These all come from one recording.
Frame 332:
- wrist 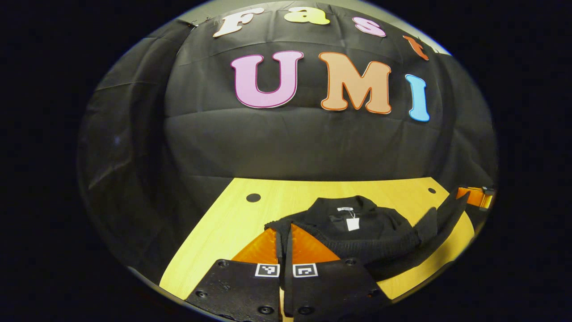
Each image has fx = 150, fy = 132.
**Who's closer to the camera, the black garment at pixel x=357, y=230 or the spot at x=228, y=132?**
black garment at pixel x=357, y=230

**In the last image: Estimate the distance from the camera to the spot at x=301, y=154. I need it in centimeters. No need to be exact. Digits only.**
56

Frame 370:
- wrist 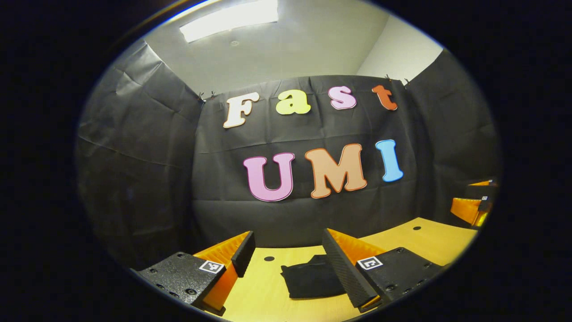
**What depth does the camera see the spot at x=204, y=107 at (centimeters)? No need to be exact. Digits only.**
98

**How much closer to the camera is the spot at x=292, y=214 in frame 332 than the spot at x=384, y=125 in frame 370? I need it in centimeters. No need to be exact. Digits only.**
32

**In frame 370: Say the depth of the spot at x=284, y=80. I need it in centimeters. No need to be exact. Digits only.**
91

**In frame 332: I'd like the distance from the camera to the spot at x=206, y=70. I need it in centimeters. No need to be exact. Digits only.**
44

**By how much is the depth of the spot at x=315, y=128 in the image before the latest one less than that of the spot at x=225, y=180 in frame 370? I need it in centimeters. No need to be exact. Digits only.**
28

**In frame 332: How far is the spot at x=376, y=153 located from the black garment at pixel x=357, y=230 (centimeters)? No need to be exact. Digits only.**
41

